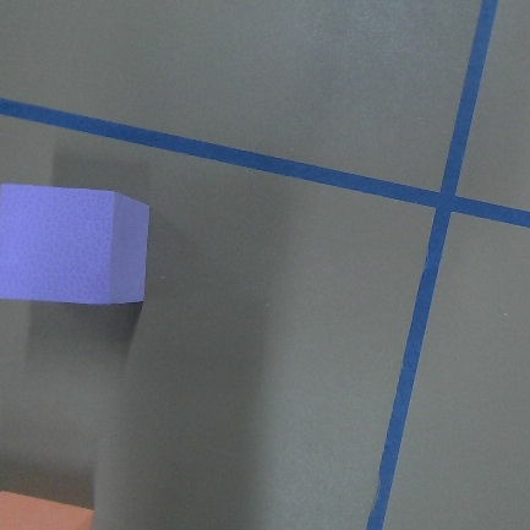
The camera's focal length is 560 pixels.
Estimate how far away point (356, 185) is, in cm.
36.5
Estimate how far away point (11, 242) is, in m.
0.301
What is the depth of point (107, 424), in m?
0.364
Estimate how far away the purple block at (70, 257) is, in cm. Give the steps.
True span ≈ 6.0 cm
Opposite edges: (68, 301), (75, 188)
Span in pixels = √((75 - 68)² + (301 - 188)²) = 113 px
Depth = focal length × true span / span in pixels = 560 × 6.0 / 113 = 29.7 cm
